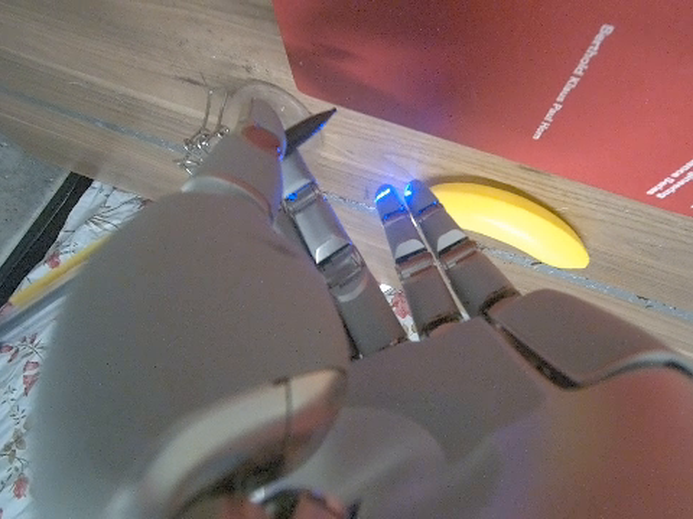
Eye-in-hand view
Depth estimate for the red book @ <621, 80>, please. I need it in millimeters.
115
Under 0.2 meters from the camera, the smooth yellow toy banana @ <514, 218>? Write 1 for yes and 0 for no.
0
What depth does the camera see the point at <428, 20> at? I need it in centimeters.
13.0
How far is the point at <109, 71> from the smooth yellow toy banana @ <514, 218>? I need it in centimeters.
39.2
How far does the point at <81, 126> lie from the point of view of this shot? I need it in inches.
19.5
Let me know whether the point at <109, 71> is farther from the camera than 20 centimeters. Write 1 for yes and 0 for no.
1
